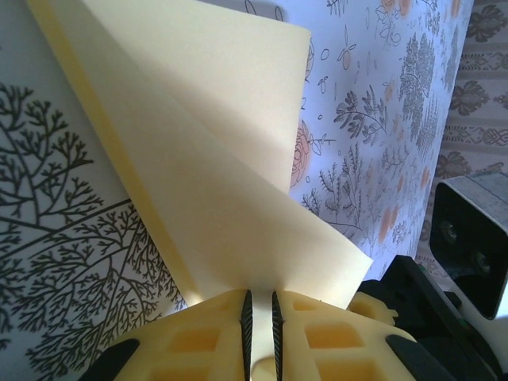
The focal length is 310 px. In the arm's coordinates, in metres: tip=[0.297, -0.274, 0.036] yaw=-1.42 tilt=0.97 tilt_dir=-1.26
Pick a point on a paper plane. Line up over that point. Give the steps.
Paper plane: at (214, 182)
Spot straight below the gripper: (255, 301)
Error right in the image ≈ -0.006 m
Error up in the image ≈ 0.038 m
Image right, in the arm's axes = (cos(yaw), sin(yaw)) = (cos(-1.42), sin(-1.42)) = (0.150, -0.989)
Image up, in the arm's axes = (-sin(yaw), cos(yaw)) = (0.989, 0.150)
Move = error right · image right + error up · image up = -0.006 · (0.150, -0.989) + 0.038 · (0.989, 0.150) = (0.037, 0.012) m
Target = tip + move = (0.297, -0.274) + (0.037, 0.012) = (0.334, -0.262) m
Length of the move = √(0.037² + 0.012²) = 0.039 m
Lined up already (within 0.02 m)? 0.039 ≥ 0.02, so no
